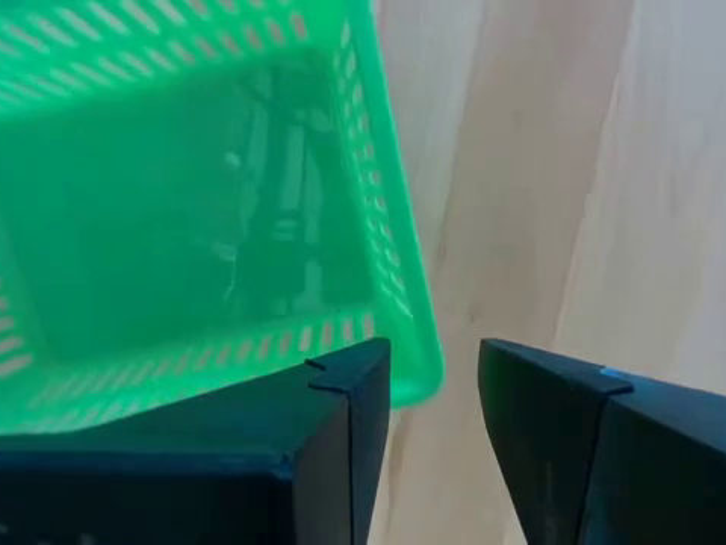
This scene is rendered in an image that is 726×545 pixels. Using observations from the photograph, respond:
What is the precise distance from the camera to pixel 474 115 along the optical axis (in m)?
0.166

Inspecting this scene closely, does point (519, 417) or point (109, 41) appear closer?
point (519, 417)

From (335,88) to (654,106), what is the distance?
0.359 feet

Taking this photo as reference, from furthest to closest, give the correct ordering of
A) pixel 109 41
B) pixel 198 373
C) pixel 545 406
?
pixel 198 373 → pixel 109 41 → pixel 545 406

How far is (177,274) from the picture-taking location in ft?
0.585

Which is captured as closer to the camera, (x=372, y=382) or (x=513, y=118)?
(x=372, y=382)

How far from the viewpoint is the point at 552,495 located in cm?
7.1

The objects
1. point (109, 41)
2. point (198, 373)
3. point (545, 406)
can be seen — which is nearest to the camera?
point (545, 406)

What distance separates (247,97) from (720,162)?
0.166 meters

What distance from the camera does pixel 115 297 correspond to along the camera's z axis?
0.181m

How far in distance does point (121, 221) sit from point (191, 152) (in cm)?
3.5

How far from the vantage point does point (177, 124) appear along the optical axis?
16.9 cm

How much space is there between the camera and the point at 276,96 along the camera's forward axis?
166mm

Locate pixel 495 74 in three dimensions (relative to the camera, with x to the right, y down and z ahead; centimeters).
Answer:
(4.5, -6.7, 16.3)

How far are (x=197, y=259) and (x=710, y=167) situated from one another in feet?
0.604

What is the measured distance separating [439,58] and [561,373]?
12.9 centimetres

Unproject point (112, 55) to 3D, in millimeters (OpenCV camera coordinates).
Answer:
(-77, -67, 156)

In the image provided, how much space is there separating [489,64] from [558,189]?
1.94 inches

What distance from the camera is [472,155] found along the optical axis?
168 mm

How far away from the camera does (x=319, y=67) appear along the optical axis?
0.164 m

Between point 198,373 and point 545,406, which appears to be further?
point 198,373

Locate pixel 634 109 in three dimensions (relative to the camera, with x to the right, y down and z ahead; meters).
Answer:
(0.093, -0.056, 0.162)

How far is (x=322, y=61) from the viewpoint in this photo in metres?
0.163
